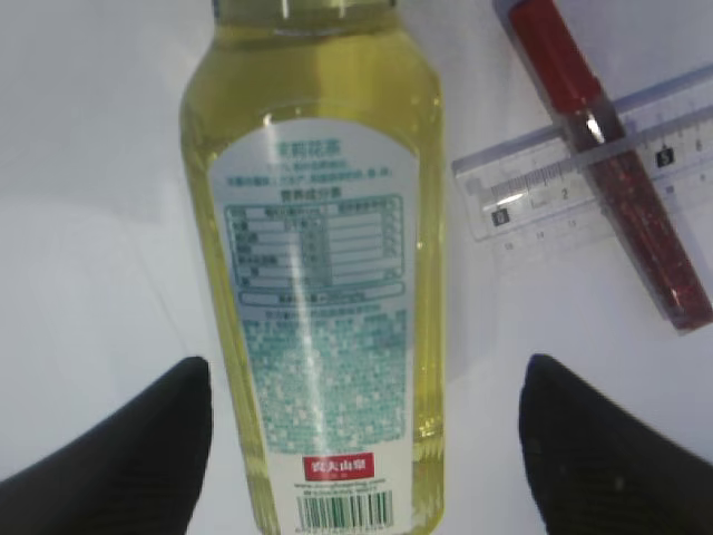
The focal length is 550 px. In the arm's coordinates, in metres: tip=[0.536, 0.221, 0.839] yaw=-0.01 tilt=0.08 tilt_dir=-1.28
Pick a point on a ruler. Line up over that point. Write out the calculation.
Ruler: pixel (533, 208)
Where the gripper would land: (366, 361)
Error right in the picture ≈ 0.054 m
Error up in the picture ≈ 0.018 m
Picture right, in the arm's axes = (cos(yaw), sin(yaw)) = (cos(-0.01), sin(-0.01)) = (1.000, -0.010)
Picture up, in the arm's axes = (-sin(yaw), cos(yaw)) = (0.010, 1.000)
Move = error right · picture right + error up · picture up = 0.054 · (1.000, -0.010) + 0.018 · (0.010, 1.000) = (0.054, 0.017) m
Goal = tip + move = (0.536, 0.221) + (0.054, 0.017) = (0.590, 0.238) m
Distance to move = √(0.054² + 0.017²) = 0.057 m
Lined up already (within 0.02 m)? 0.057 ≥ 0.02, so no
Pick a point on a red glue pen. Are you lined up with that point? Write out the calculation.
Red glue pen: pixel (619, 181)
Where the gripper would land: (366, 361)
Error right in the picture ≈ 0.078 m
Error up in the picture ≈ 0.028 m
Picture right, in the arm's axes = (cos(yaw), sin(yaw)) = (cos(-0.01), sin(-0.01)) = (1.000, -0.010)
Picture up, in the arm's axes = (-sin(yaw), cos(yaw)) = (0.010, 1.000)
Move = error right · picture right + error up · picture up = 0.078 · (1.000, -0.010) + 0.028 · (0.010, 1.000) = (0.078, 0.027) m
Goal = tip + move = (0.536, 0.221) + (0.078, 0.027) = (0.614, 0.248) m
Distance to move = √(0.078² + 0.027²) = 0.083 m
Lined up (within 0.02 m)? 0.083 ≥ 0.02, so no
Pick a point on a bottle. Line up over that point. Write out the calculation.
Bottle: pixel (310, 114)
Where the gripper would land: (366, 361)
Error right in the picture ≈ -0.012 m
Error up in the picture ≈ 0.058 m
Picture right, in the arm's axes = (cos(yaw), sin(yaw)) = (cos(-0.01), sin(-0.01)) = (1.000, -0.010)
Picture up, in the arm's axes = (-sin(yaw), cos(yaw)) = (0.010, 1.000)
Move = error right · picture right + error up · picture up = -0.012 · (1.000, -0.010) + 0.058 · (0.010, 1.000) = (-0.011, 0.058) m
Goal = tip + move = (0.536, 0.221) + (-0.011, 0.058) = (0.525, 0.279) m
Distance to move = √((-0.011)² + 0.058²) = 0.059 m
Lined up already (within 0.02 m)? 0.059 ≥ 0.02, so no
